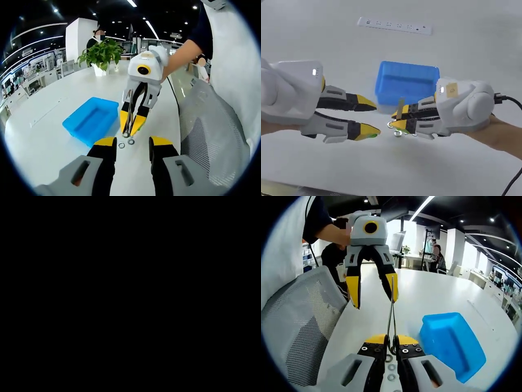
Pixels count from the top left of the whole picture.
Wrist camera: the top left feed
### From where this photo was taken, how far away is the container near (x=92, y=118)? Reply in plain English.
Its depth is about 28.2 cm.

### Could you figure out which of the potted plant near (x=102, y=53) and the tweezers near (x=128, y=119) is farther away? Reply in plain English.
The potted plant.

### Which of the spot at pixel (x=124, y=171) and the spot at pixel (x=196, y=105) is at the front, depth-wise? Reply in plain English.
The spot at pixel (x=124, y=171) is nearer.

